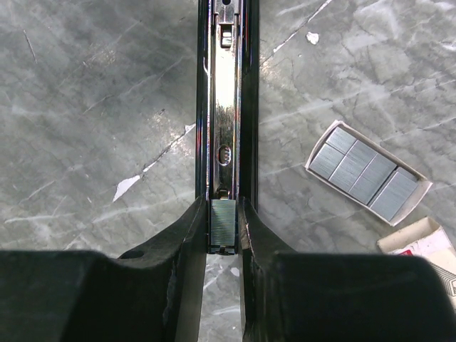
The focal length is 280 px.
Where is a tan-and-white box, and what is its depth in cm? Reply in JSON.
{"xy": [423, 187], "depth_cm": 14.2}
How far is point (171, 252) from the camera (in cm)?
7.6
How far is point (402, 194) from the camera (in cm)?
14.3
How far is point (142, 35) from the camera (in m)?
0.162
